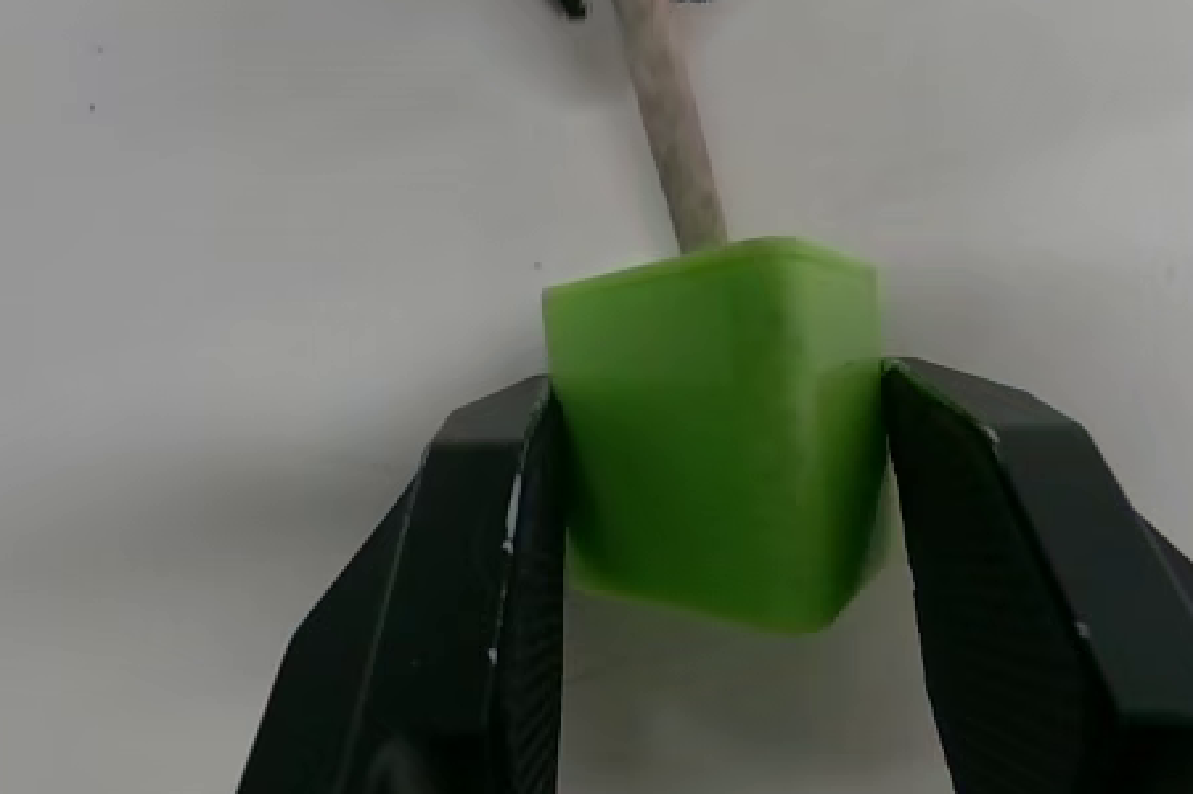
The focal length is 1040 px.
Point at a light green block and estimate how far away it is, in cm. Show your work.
Location: (712, 374)
Opposite edges: (711, 253), (719, 619)
Span in pixels = √((719 − 711)² + (619 − 253)²) = 366 px
Physical span ≈ 3.0 cm
Depth = focal length × physical span / span in pixels = 1040 × 3.0 / 366 = 8.5 cm
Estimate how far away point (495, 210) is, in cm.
10.6
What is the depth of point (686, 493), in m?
0.087
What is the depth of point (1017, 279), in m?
0.102
